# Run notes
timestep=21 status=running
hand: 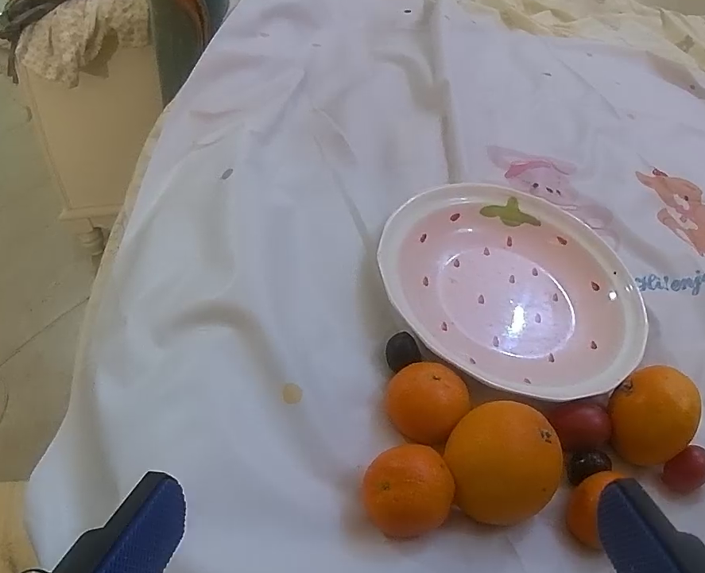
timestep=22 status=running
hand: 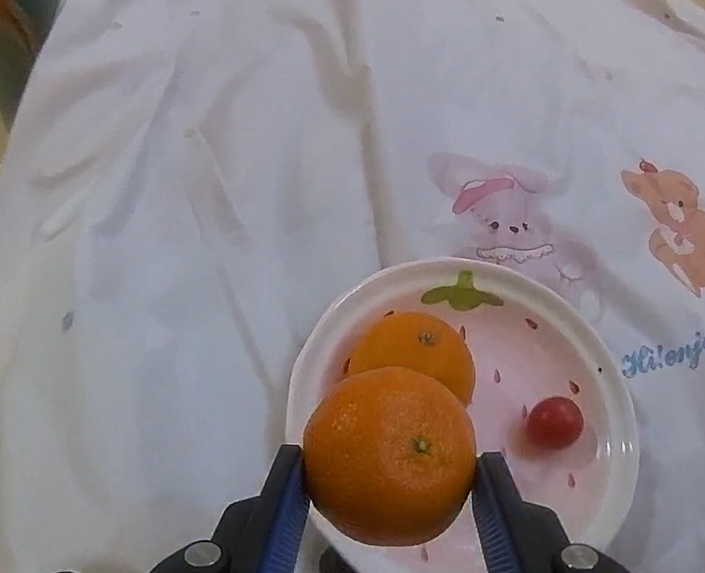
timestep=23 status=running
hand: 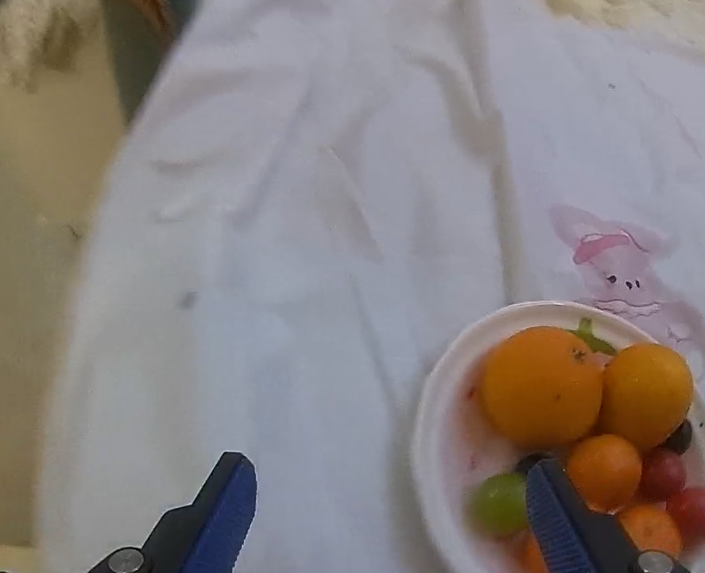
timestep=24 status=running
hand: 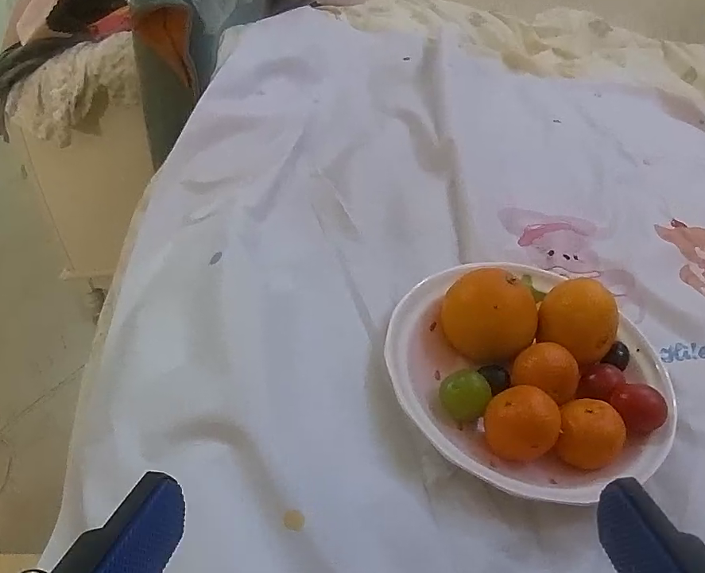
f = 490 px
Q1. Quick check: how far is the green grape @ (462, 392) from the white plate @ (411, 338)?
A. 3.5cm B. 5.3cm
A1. B

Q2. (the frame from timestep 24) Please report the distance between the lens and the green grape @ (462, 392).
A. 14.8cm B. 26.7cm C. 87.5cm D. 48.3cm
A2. B

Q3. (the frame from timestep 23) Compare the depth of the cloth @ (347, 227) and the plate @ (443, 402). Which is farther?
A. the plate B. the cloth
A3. B

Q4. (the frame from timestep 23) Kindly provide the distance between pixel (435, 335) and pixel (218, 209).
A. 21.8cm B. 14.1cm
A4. B

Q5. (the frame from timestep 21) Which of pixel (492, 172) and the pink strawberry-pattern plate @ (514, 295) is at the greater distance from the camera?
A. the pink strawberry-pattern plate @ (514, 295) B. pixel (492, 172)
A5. B

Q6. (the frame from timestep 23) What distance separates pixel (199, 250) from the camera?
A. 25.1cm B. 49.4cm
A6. A

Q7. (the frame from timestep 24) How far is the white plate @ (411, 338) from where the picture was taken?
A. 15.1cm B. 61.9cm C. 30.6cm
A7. C

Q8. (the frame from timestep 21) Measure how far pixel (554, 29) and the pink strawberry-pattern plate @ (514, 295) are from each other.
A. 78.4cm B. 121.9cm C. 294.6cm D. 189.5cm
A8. A

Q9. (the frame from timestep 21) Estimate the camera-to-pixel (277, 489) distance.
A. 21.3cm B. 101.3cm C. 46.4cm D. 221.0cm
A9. A

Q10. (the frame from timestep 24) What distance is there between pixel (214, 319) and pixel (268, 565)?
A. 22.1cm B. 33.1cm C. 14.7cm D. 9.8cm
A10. C

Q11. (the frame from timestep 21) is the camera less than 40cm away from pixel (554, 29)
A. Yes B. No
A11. B

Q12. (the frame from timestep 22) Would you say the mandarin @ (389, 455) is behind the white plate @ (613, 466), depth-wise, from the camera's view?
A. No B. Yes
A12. A

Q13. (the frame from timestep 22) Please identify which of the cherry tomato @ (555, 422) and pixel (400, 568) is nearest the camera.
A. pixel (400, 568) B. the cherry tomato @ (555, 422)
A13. A

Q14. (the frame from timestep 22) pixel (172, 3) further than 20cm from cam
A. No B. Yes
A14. B

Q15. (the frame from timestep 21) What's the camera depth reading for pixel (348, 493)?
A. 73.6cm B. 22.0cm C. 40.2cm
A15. B

